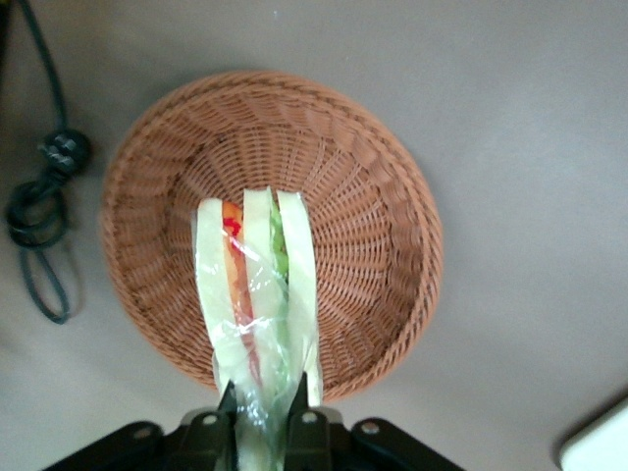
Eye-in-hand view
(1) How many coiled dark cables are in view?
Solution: There is one coiled dark cable.
(2) Quick check: how far is the surface at (389,277) from the surface at (224,119) (inches)? Round it.
Solution: 8 in.
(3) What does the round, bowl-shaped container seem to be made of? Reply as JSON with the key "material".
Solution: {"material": "wicker"}
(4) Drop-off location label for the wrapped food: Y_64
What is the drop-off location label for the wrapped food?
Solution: Y_64
(5) Any idea how far the surface at (547,387) is from the round reddish-brown wicker basket near (374,195) (inches)? Round it.
Solution: 10 in.
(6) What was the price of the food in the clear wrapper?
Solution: Can't tell from the photo
